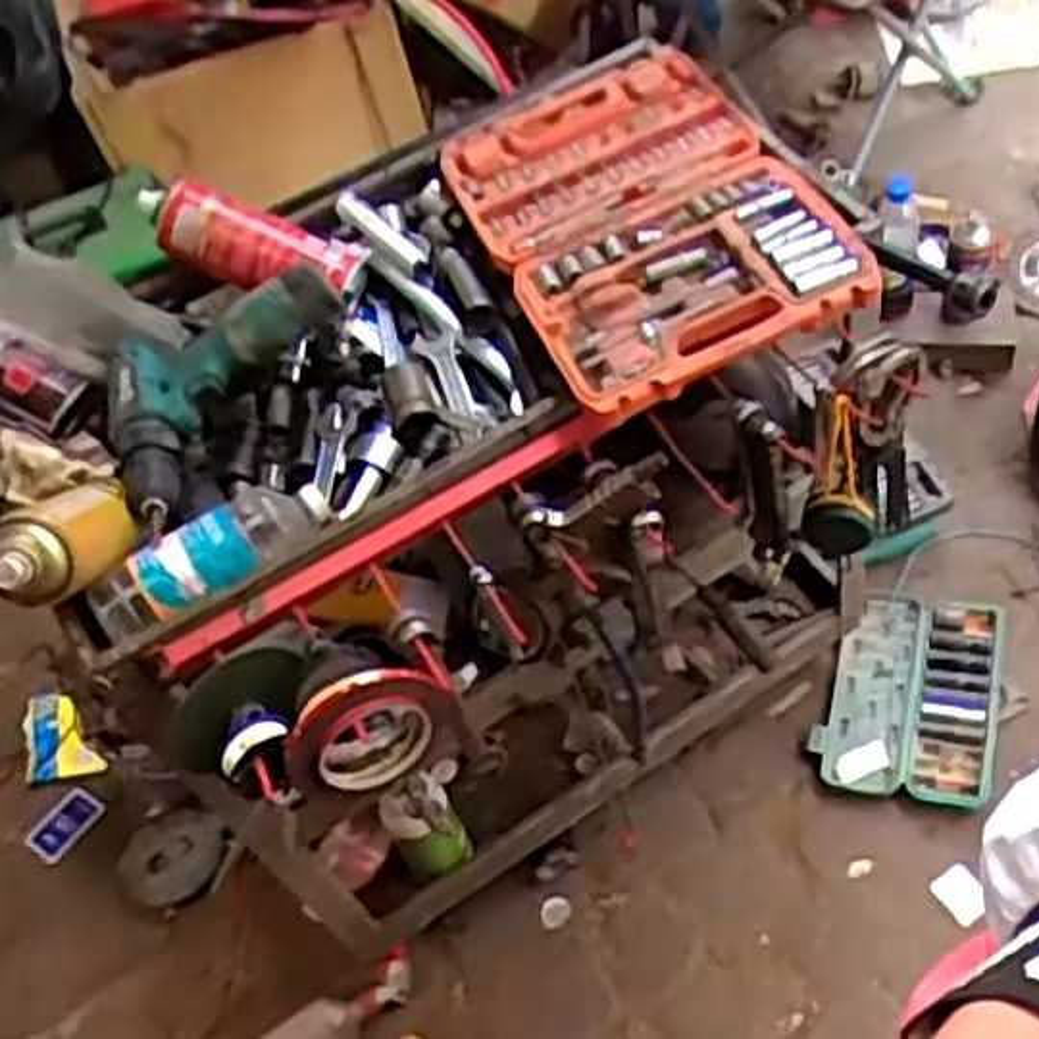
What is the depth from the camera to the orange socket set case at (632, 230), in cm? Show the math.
Edge pixels: (528, 325), (813, 183)
Physical size parallel to the image plane ~ 25.7 cm
Size in pixels = sqrt((813 - 528)**2 + (325 - 183)**2) = 318 px
Focal length ~ 1250 px
Depth = focal length * physical size / size in pixels = 1250 * 25.7 / 318 = 101.0 cm
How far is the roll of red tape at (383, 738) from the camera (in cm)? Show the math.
Edge pixels: (286, 762), (458, 705)
Physical size parallel to the image plane ~ 12.7 cm
Size in pixels = sqrt((458 - 286)**2 + (762 - 705)**2) = 181 px
Depth = focal length * physical size / size in pixels = 1250 * 12.7 / 181 = 87.7 cm
